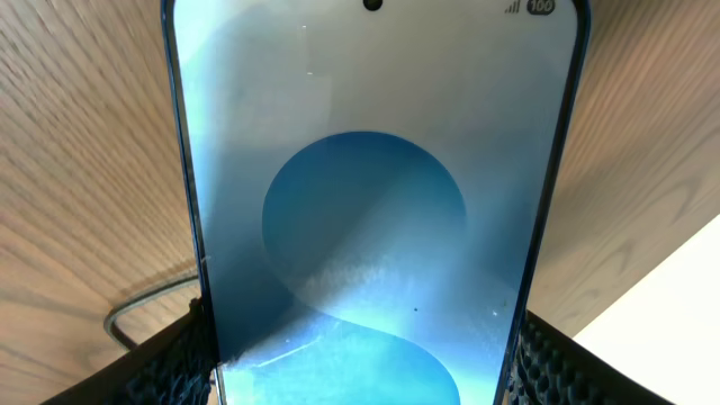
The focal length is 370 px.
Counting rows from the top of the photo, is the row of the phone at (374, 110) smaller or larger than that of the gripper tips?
smaller

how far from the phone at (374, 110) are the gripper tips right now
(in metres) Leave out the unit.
0.06

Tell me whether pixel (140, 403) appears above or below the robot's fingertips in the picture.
below

